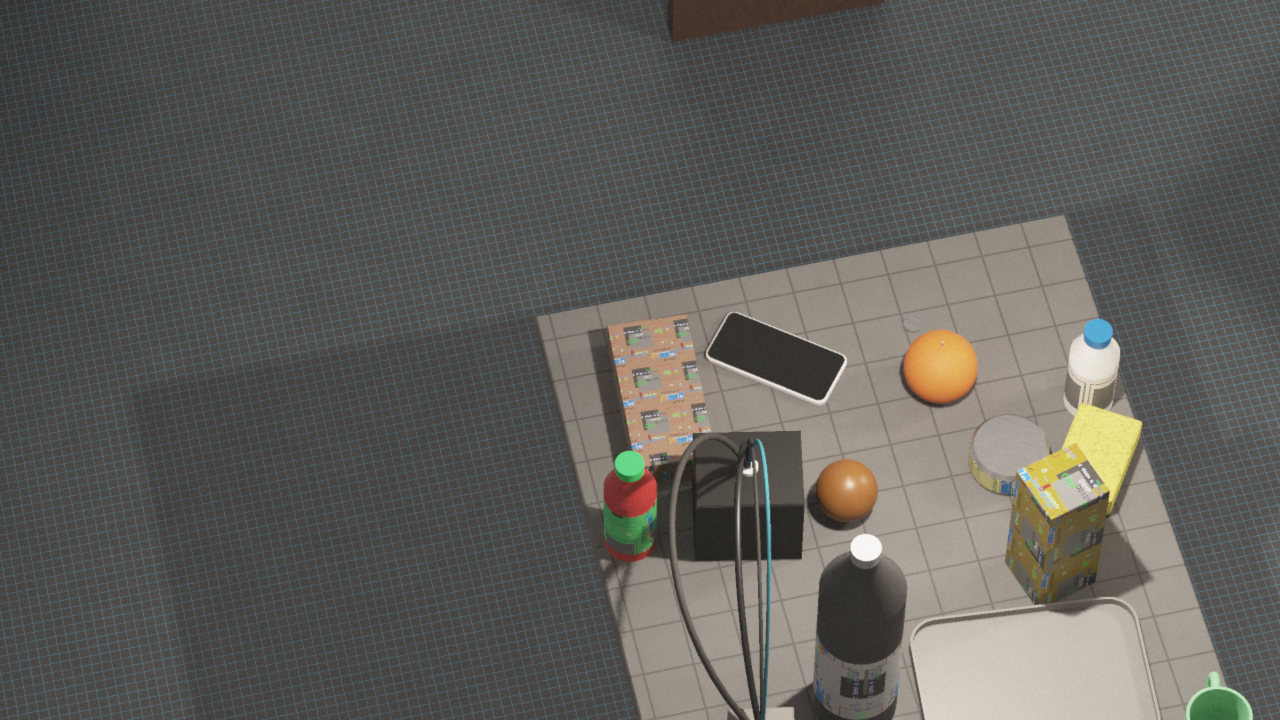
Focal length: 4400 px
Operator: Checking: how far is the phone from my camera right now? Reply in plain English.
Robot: Its depth is about 15.7 ft.
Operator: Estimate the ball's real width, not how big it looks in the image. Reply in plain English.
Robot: Looks like 0.2 ft.
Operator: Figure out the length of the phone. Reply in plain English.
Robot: Somewhere around 0.5 ft.
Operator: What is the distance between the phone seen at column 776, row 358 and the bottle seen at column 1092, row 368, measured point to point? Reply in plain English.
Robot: About 1.2 ft, straight-line.
